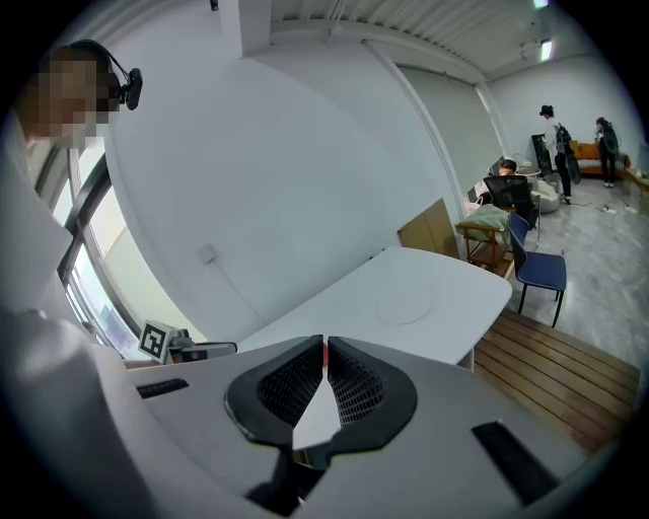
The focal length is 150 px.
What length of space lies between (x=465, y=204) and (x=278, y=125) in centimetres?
180.7

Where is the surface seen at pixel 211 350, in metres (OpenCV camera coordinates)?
(-0.205, 0.161, 0.211)

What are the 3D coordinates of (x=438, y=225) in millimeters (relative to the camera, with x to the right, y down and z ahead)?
(914, -281, 1079)

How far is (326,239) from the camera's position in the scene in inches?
33.30

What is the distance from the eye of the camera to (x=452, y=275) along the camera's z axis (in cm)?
38.9

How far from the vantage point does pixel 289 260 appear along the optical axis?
806 millimetres

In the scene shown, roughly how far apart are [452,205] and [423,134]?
676mm

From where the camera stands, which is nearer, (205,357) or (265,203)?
(205,357)

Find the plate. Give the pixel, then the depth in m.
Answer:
(404,301), 0.426 m

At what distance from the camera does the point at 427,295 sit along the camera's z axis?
39.3 cm

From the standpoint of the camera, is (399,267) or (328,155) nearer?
(399,267)

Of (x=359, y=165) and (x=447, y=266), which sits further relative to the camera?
(x=359, y=165)

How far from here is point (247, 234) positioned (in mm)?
726

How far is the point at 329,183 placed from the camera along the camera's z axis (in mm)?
801

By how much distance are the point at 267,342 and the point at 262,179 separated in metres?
0.795

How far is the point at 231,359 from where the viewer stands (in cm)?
6.3

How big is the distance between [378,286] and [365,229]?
0.449 metres

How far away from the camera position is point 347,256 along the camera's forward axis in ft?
2.950
